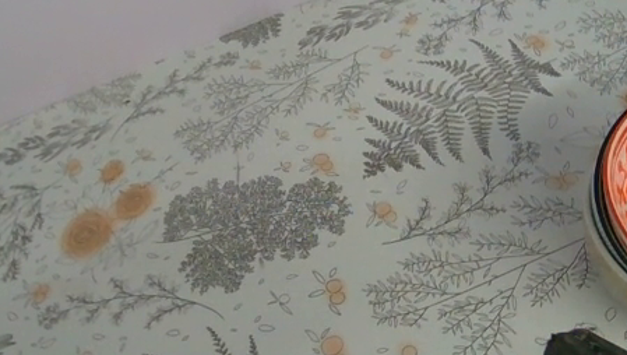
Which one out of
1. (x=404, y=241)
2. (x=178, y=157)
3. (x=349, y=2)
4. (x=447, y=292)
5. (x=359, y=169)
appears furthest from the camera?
(x=349, y=2)

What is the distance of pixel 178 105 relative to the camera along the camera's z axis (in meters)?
0.485

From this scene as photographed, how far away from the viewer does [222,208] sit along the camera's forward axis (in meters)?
0.420

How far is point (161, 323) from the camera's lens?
378 mm

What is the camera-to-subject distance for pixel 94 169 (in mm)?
461

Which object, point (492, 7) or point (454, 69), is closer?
point (454, 69)

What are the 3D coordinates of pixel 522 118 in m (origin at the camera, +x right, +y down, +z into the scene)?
(0.139, -0.040, 0.421)

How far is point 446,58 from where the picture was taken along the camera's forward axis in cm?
46.4

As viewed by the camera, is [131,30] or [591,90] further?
[131,30]

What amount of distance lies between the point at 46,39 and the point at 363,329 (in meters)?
0.332

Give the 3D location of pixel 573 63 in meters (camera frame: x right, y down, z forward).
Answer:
(0.181, -0.080, 0.441)

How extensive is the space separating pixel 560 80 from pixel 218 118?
248mm

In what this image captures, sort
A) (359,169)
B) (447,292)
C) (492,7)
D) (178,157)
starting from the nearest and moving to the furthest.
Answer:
1. (447,292)
2. (359,169)
3. (178,157)
4. (492,7)

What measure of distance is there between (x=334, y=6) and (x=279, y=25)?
1.95 inches

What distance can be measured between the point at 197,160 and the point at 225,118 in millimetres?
42

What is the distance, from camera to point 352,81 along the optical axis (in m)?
0.467

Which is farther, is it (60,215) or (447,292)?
(60,215)

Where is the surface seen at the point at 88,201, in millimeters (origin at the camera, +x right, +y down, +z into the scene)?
(-171, 19, 444)

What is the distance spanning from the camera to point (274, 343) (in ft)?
1.181

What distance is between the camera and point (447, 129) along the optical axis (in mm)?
427

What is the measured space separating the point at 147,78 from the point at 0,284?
20.4 centimetres

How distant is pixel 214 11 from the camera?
1.655 ft

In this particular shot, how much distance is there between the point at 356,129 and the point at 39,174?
10.06 inches
